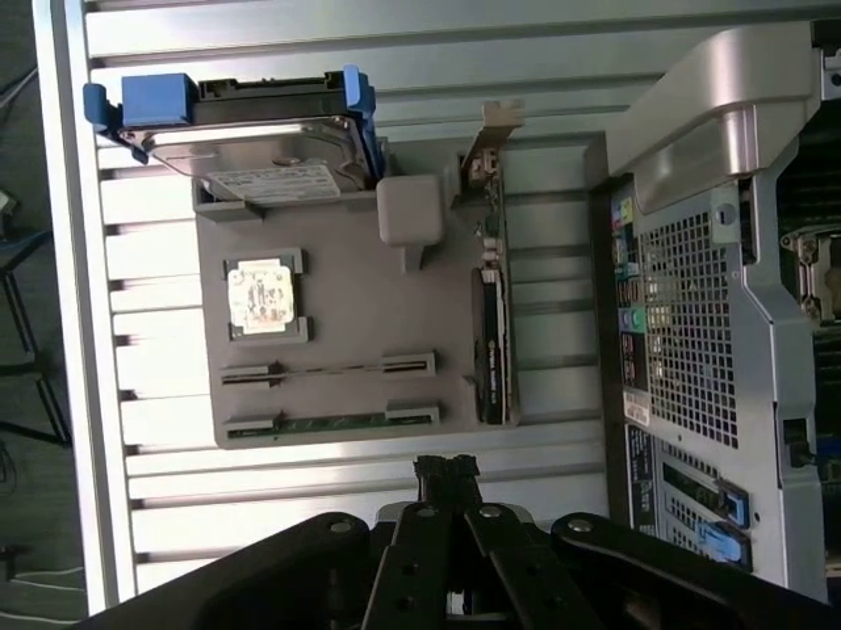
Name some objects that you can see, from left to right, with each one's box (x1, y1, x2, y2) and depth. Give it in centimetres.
- hard drive: [112, 66, 384, 206], 22.8 cm
- CPU processor chip: [227, 259, 296, 336], 34.8 cm
- gray plastic block: [376, 175, 444, 247], 22.6 cm
- silver computer case: [586, 22, 836, 598], 23.8 cm

